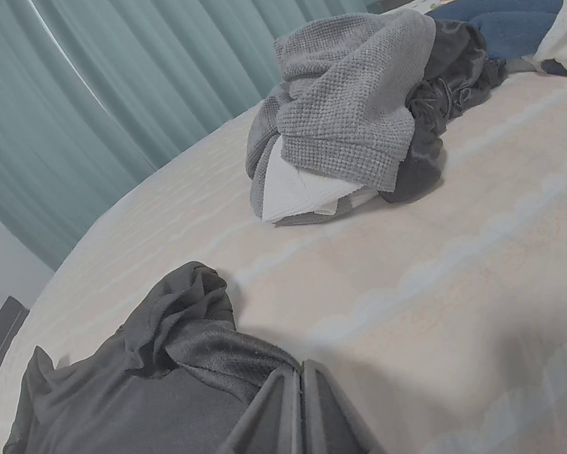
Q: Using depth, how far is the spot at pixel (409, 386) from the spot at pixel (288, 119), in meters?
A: Approximately 0.162 m.
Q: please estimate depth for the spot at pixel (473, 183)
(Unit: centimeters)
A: Approximately 14.0 cm.
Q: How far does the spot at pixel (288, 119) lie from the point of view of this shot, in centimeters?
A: Approximately 15.6 cm.
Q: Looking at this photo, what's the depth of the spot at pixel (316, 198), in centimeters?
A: Approximately 16.8 cm.
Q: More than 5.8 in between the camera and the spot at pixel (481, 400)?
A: Nope.
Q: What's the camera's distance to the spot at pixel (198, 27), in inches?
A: Approximately 40.6 in.
